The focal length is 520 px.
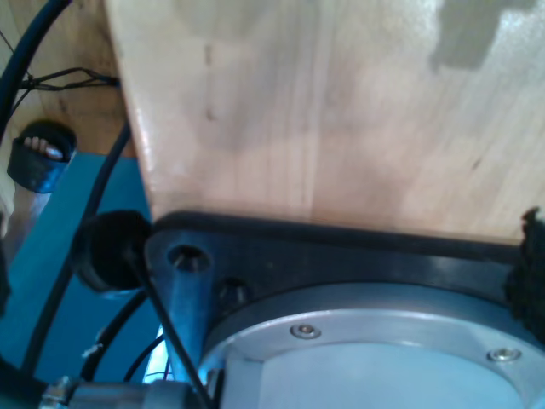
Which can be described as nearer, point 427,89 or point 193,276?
point 427,89

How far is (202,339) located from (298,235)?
48 millimetres

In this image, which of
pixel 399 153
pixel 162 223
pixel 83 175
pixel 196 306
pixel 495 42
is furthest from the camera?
pixel 83 175

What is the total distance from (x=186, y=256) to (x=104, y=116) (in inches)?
48.43

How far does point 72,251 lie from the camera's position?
152 mm

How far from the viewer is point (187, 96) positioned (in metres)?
0.113

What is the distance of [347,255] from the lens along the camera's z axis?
0.445 feet

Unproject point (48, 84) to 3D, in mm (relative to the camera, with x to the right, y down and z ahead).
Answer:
(-528, -293, 1248)

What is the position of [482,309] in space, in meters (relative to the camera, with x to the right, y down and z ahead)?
(0.054, 0.026, 0.133)

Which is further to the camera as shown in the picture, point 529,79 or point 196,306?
point 196,306

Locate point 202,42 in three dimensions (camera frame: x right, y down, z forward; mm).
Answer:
(-14, -33, 104)

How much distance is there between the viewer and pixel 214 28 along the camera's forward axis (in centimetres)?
10.1

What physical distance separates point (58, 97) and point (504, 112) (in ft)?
4.316

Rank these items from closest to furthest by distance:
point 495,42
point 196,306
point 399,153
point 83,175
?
point 495,42 → point 399,153 → point 196,306 → point 83,175

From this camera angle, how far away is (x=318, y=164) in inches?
4.82

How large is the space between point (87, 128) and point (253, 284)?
1283mm

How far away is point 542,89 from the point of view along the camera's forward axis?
0.335 ft

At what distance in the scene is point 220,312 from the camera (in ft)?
0.512

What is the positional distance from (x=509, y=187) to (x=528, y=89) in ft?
0.087

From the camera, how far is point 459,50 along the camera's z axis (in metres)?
0.098

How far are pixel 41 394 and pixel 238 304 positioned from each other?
7.5 cm

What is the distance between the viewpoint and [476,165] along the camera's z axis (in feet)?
0.384
